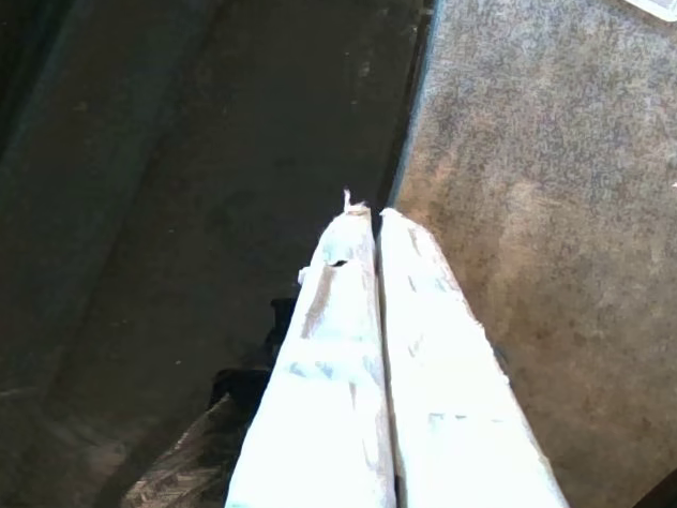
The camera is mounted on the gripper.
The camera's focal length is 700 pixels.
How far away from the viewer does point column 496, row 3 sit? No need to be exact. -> 634 millimeters.
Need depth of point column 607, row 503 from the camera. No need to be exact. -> 595 millimeters.
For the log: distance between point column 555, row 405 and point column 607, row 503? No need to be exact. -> 93 millimeters.
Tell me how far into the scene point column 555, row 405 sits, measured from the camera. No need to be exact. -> 602 millimeters.
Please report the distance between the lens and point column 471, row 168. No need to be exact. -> 620 millimeters.
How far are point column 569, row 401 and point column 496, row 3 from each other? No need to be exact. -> 358 millimeters.
